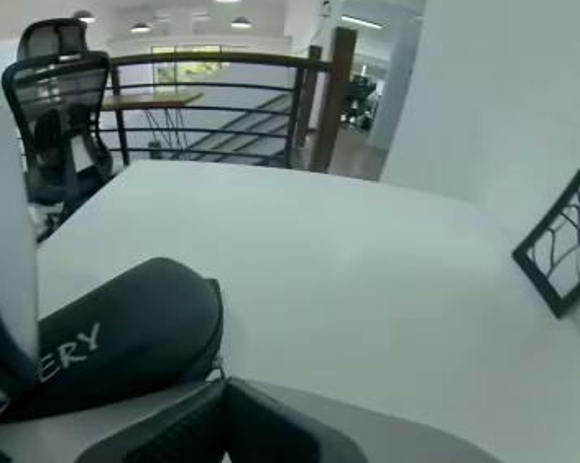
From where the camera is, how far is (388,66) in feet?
11.931

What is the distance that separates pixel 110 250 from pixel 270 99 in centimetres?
213.0

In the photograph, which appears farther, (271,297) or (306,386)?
(271,297)

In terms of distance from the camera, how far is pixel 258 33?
11.189ft

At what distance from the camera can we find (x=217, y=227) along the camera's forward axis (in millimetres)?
230

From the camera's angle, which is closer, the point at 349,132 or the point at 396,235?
the point at 396,235

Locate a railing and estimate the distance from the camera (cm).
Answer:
(216,117), 204.5 cm

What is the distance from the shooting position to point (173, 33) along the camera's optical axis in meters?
3.209

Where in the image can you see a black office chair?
(61, 92)

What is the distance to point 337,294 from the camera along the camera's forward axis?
190mm

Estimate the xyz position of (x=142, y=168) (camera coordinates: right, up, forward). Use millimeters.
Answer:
(-209, 98, 316)

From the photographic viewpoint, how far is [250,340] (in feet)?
0.467

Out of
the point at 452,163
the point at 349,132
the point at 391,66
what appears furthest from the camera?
the point at 349,132

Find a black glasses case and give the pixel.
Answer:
[117, 327]

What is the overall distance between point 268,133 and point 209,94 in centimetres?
59.7

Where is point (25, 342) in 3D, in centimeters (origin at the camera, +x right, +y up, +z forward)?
(-7.2, -3.0, 4.0)

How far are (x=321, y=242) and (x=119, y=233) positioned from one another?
192mm

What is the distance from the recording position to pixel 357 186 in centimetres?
37.3

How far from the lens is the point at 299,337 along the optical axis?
0.153 metres

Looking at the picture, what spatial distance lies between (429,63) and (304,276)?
71.1 centimetres
